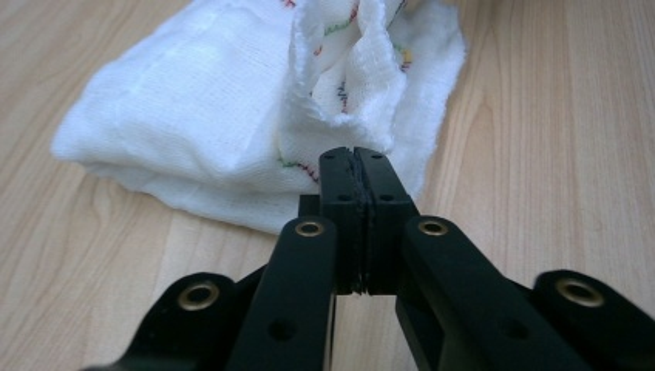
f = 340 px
camera-to-spot at (436, 190) distance - 14 centimetres
the spot at (436, 190) to the spot at (71, 336) straight line - 15 centimetres
the spot at (575, 166) depth beyond the spot at (323, 248) - 7 centimetres
distance camera to the spot at (186, 149) - 12 centimetres
depth at the spot at (213, 40) - 14 centimetres
Distance (the spot at (610, 266), the spot at (575, 166)) - 4 centimetres
the spot at (71, 336) camera range - 12 centimetres
